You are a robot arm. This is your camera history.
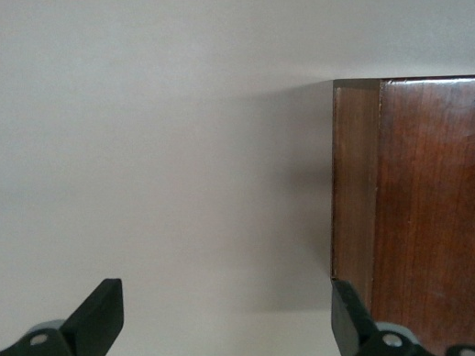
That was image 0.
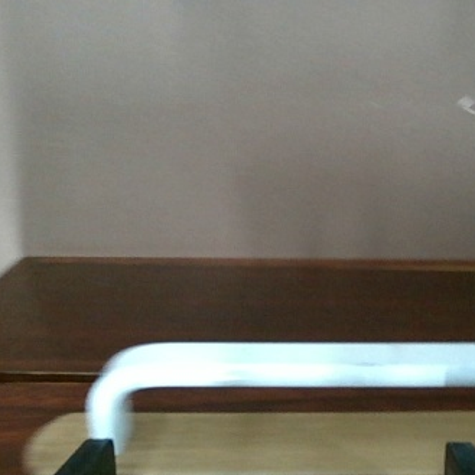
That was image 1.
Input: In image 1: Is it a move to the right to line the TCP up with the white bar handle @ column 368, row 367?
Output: Yes
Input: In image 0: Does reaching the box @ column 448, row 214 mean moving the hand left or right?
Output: Right
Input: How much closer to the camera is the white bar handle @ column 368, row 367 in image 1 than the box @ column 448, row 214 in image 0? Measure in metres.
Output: 0.229 meters
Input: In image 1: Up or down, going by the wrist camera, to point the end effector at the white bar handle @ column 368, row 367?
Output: Up
